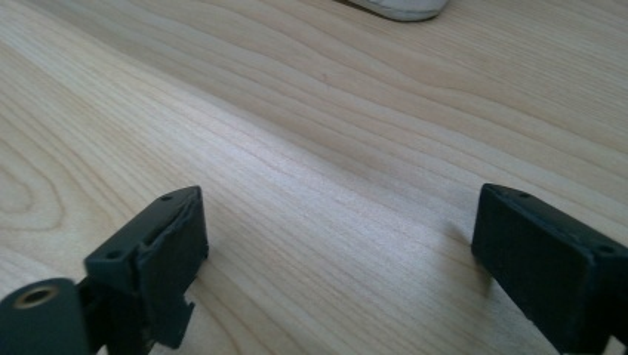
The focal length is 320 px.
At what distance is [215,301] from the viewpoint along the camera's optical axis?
95 mm

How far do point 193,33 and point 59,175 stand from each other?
0.274ft

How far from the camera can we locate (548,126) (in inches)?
4.90

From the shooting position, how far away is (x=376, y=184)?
113 millimetres

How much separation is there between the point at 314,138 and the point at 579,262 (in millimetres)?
86

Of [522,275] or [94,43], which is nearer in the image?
[522,275]

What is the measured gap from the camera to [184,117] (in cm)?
12.7

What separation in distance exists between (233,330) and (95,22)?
0.16m

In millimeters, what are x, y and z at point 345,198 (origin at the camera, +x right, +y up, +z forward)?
(11, -7, 110)

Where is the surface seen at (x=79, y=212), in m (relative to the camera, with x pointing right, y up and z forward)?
(-0.079, -0.012, 0.108)

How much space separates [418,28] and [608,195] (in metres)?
0.10

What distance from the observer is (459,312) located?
3.66 inches

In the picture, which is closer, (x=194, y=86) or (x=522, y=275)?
(x=522, y=275)

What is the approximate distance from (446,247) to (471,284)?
0.01 metres

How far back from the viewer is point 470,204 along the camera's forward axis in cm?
10.9

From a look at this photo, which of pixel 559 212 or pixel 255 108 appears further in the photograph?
pixel 255 108

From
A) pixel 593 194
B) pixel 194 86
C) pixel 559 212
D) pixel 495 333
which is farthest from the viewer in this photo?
pixel 194 86

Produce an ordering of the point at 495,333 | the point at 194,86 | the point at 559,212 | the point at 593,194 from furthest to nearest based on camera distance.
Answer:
the point at 194,86 > the point at 593,194 > the point at 495,333 > the point at 559,212

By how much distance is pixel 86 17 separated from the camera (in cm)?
15.6

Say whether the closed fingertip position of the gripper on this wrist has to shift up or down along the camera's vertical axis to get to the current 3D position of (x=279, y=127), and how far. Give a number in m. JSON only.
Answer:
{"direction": "up", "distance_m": 0.026}

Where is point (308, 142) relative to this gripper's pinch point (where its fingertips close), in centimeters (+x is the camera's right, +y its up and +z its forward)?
(-1.1, 2.0, 0.9)

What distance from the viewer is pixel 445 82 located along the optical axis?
0.14 m

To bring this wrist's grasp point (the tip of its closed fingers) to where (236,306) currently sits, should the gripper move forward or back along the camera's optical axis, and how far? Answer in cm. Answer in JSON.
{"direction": "back", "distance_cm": 1.8}

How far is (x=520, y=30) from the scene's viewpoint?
0.15m

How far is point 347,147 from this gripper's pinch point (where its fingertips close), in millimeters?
20

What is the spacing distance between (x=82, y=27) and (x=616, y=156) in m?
0.23

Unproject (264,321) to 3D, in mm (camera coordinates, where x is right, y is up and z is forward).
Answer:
(-14, -42, 92)
